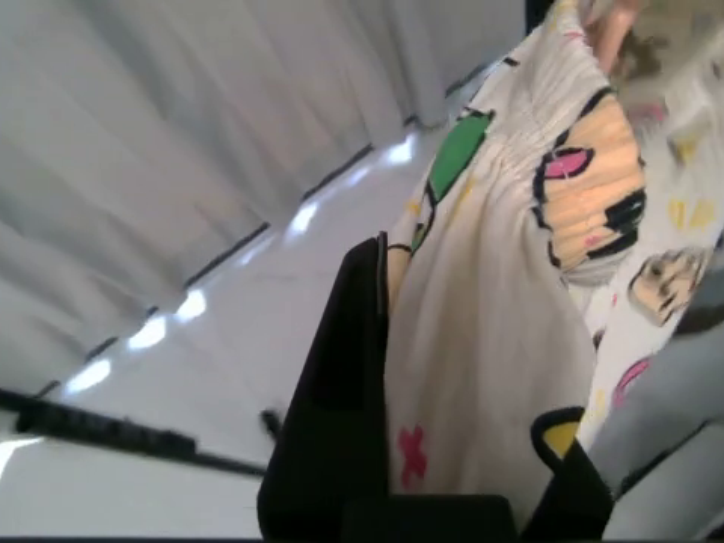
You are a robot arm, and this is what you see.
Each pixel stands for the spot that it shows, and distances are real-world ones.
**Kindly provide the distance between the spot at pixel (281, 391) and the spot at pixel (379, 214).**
55.9cm.

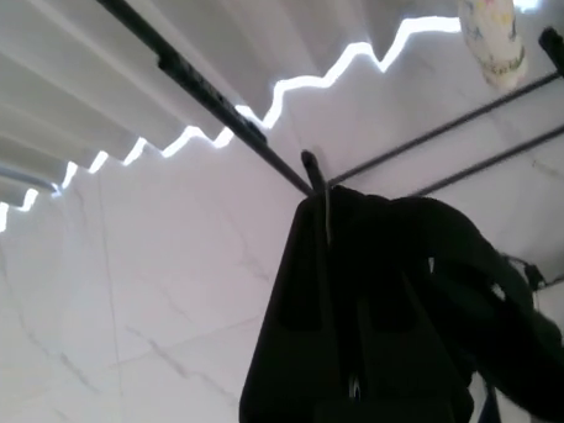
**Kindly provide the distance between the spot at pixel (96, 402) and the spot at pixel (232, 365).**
53.7cm.

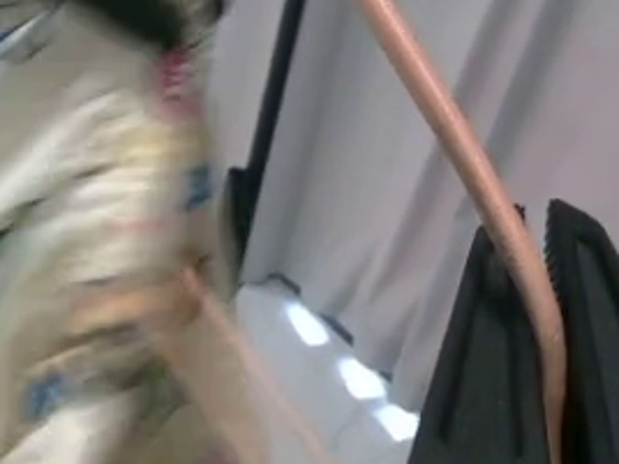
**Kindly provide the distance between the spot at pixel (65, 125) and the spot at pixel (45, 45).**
2.3cm.

